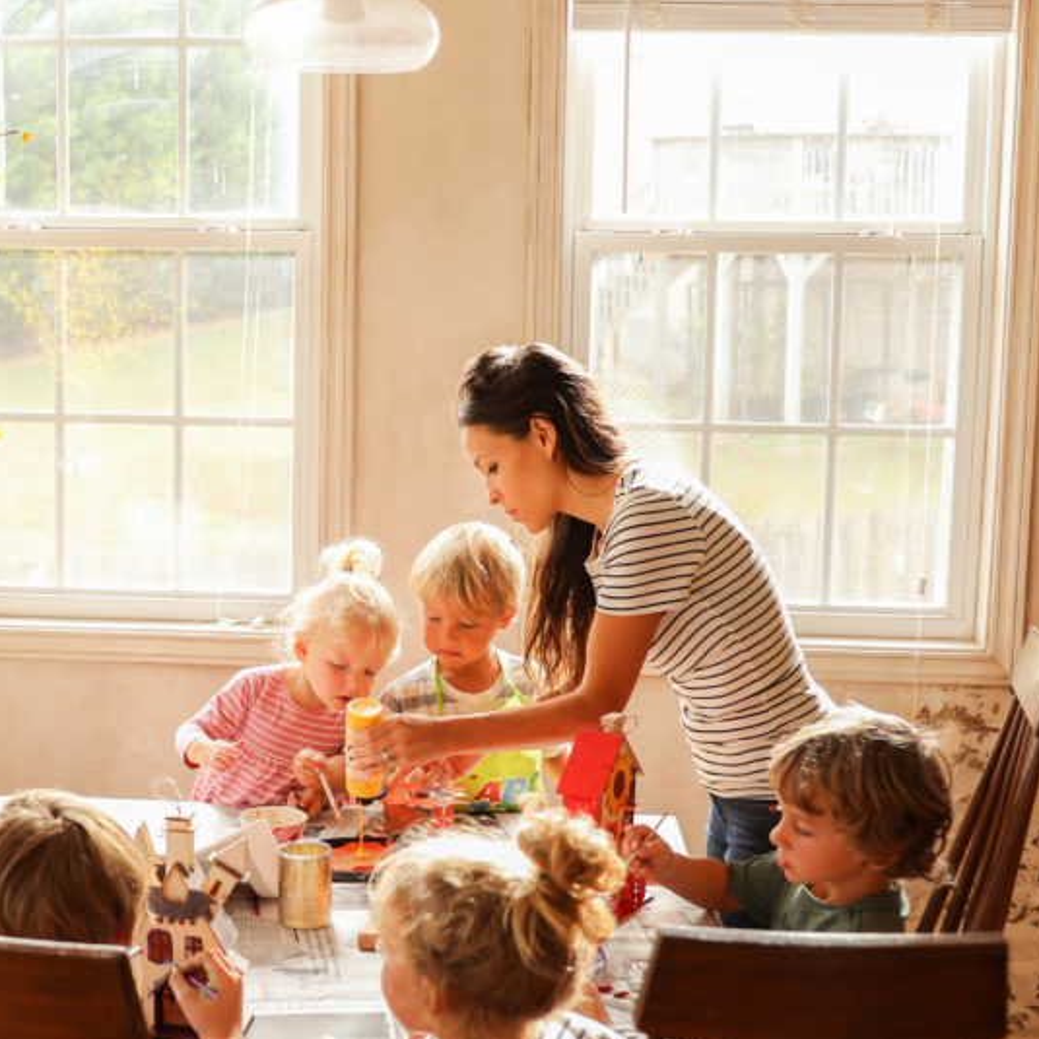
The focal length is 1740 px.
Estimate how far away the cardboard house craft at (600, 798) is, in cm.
218.2
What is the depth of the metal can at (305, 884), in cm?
223.0
